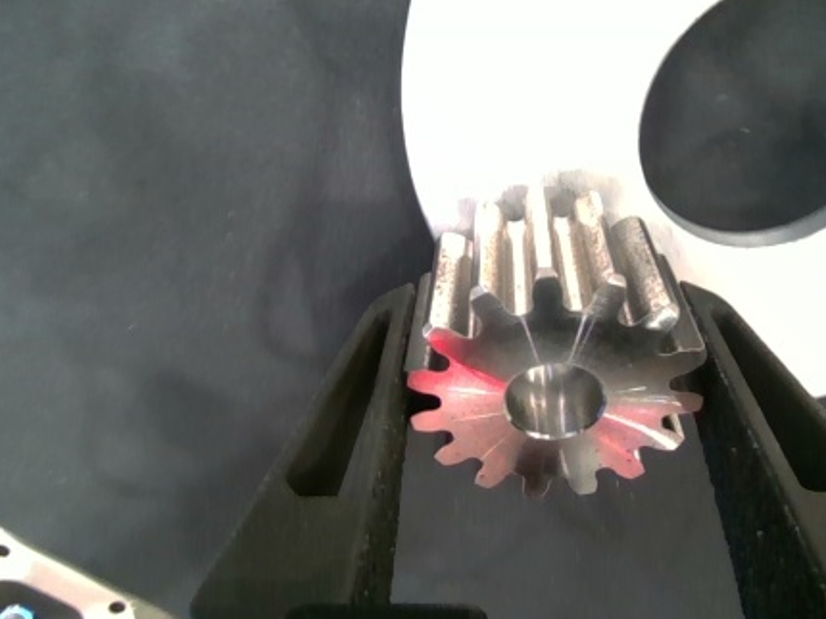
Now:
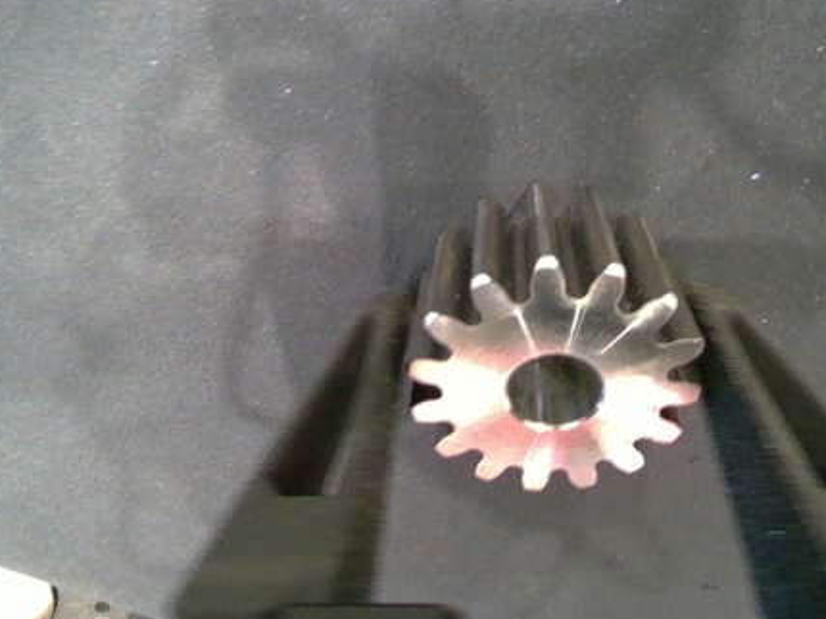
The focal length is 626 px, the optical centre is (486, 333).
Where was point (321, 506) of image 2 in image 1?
on the gripper
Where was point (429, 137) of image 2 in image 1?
[683, 510]
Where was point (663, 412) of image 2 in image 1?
on the gripper
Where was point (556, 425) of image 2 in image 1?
moved
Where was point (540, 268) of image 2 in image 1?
moved
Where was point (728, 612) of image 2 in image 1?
out of view
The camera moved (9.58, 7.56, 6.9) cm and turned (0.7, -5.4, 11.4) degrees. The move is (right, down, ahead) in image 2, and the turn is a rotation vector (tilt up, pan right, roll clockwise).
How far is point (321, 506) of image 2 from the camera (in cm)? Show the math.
Same point in image 1: it moves with the camera, so can't triangulate
Estimated depth ~ 7.4 cm
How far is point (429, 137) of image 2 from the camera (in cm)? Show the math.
Same point in image 1: (683, 510)
Lens distortion: small
Corrected for the turn = (683, 510) rotated by (-0.7, 5.4, -11.4) degrees = (784, 475)
Disparity in x = 784 - 429 = 355 px
Pixels from centre = 784 - 486 = 298 px
Depth = (focal length * move right - pixels from centre * move ahead) / disparity = (626 * 9.58 - 298 * 6.9) / 355 = (5997.08 - 2056.2) / 355 = 3940.88 / 355 = 11.1 cm
